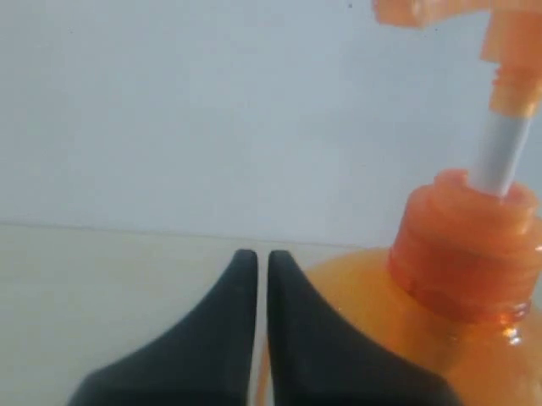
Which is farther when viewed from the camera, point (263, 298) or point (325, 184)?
point (325, 184)

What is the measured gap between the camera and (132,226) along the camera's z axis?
0.53 meters

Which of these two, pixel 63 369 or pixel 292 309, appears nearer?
pixel 292 309

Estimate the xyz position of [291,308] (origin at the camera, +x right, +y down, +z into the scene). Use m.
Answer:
(0.004, 0.025, 0.084)

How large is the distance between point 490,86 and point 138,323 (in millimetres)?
413

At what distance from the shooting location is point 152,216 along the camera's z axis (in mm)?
517

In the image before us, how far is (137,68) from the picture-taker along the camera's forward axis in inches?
16.97

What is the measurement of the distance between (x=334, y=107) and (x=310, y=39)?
2.93 inches

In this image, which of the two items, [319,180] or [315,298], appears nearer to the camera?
[315,298]

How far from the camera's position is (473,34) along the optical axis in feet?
1.31

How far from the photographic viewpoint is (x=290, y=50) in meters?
0.42

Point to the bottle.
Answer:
(474,280)

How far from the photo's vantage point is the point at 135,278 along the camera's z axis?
447 millimetres

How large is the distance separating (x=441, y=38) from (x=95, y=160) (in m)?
0.39

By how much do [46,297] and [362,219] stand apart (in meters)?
0.35

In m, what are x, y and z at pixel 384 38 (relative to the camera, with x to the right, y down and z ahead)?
(0.112, -0.141, 0.406)

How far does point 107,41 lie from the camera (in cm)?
41.9

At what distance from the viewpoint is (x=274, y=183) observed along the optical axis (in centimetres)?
48.8
